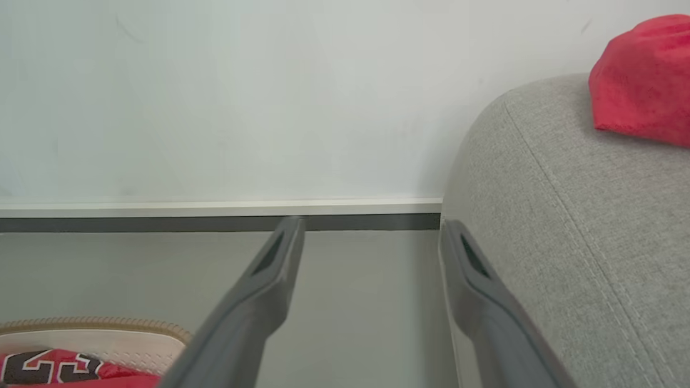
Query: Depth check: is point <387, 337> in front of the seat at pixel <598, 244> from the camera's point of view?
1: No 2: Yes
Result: 1
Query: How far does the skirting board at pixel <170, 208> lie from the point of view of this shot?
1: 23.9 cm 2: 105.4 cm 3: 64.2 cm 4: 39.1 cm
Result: 3
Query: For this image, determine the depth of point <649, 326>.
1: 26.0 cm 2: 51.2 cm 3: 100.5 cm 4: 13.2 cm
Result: 4
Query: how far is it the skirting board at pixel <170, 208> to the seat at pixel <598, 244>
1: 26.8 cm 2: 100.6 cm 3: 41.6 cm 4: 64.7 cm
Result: 4
